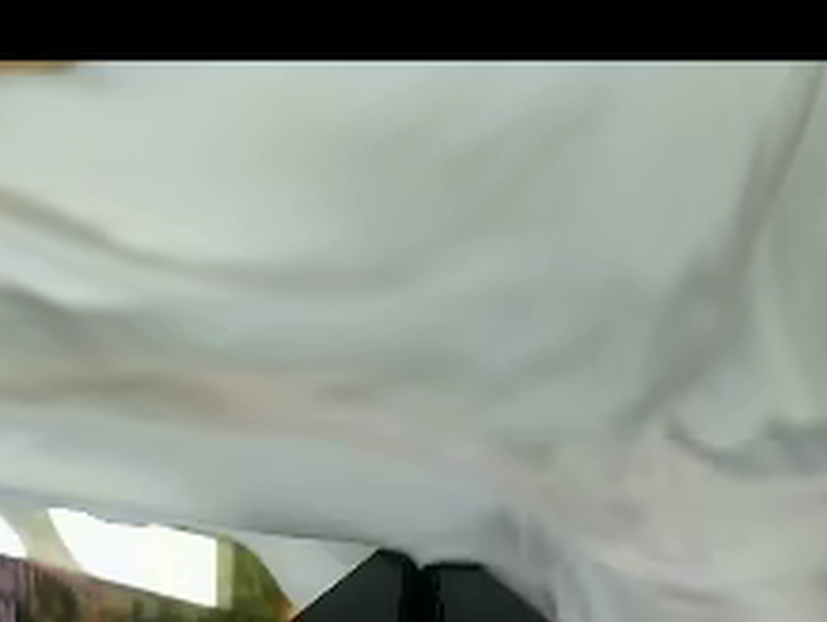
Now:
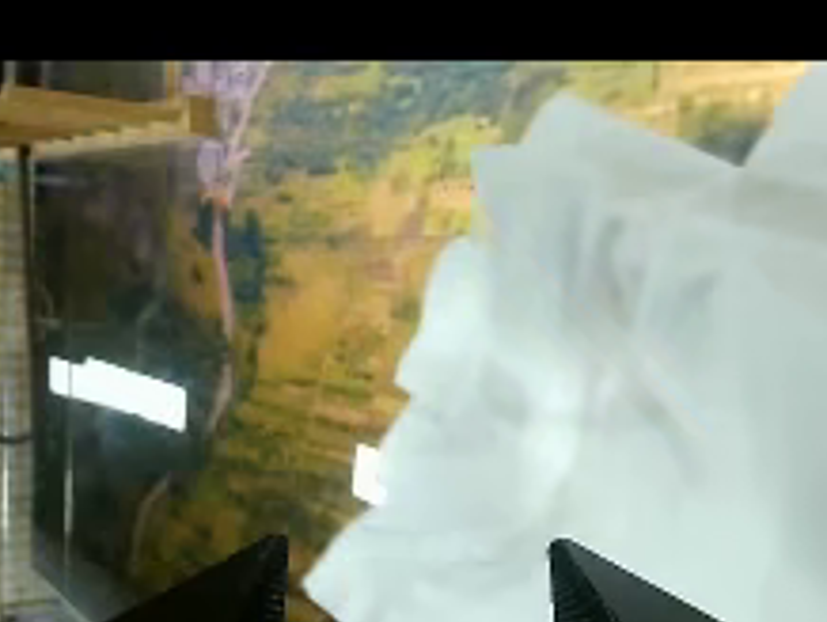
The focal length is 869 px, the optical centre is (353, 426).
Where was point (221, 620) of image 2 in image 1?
on the gripper
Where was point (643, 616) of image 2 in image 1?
on the gripper
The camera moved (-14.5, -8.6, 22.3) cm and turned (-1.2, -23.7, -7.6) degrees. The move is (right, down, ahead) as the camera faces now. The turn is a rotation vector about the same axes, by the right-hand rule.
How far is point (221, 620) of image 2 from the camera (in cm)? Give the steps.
In image 1: it moves with the camera, so can't triangulate
Depth by eye ≈ 12.8 cm
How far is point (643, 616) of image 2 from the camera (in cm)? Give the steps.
In image 1: it moves with the camera, so can't triangulate
Depth by eye ≈ 12.5 cm
